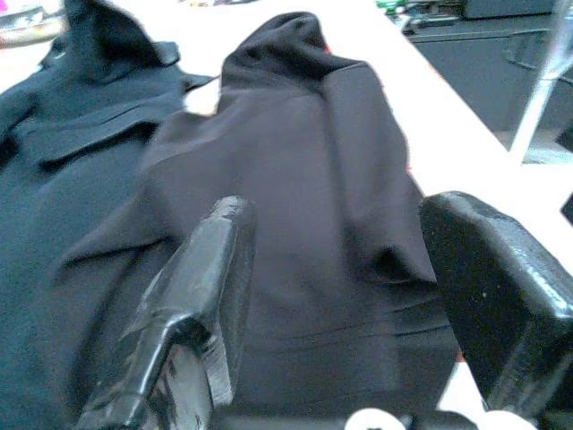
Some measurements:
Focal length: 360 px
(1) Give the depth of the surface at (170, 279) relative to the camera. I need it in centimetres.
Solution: 6 cm
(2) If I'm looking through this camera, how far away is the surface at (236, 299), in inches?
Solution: 3 in
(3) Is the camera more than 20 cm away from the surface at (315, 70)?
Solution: Yep
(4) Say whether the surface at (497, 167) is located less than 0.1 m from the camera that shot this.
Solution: Nope
